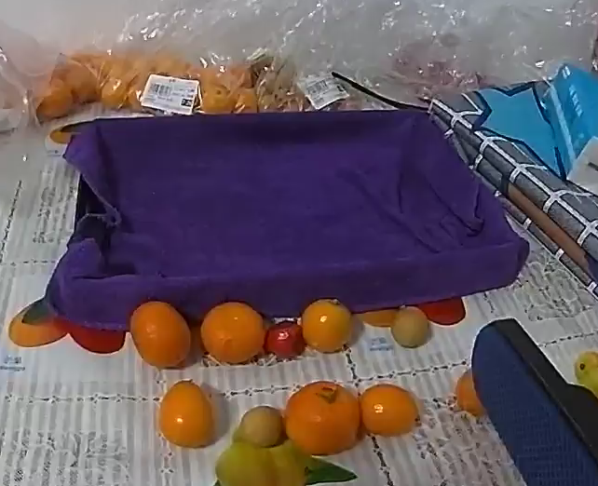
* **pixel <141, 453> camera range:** 12.2 in
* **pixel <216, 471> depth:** 12.1 in
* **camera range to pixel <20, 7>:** 22.3 in
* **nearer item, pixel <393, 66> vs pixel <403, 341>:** pixel <403, 341>
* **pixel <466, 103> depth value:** 21.8 in
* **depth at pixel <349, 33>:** 24.6 in
